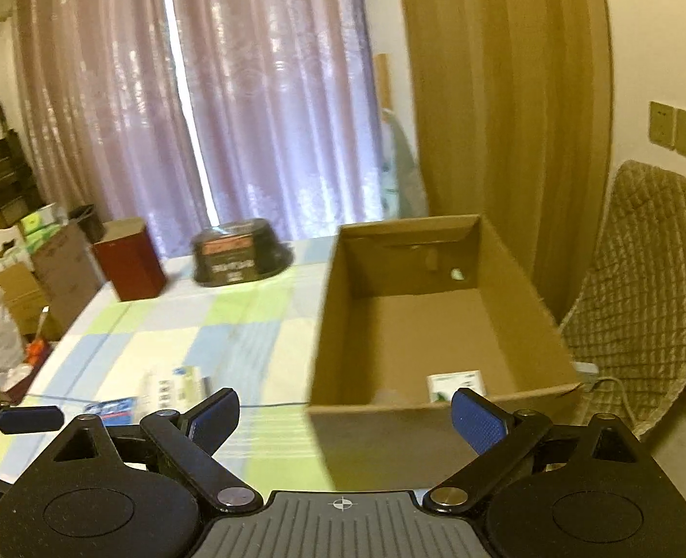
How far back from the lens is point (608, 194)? approx. 720 mm
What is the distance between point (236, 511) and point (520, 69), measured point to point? approx. 824 mm
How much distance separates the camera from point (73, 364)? approx. 520 mm
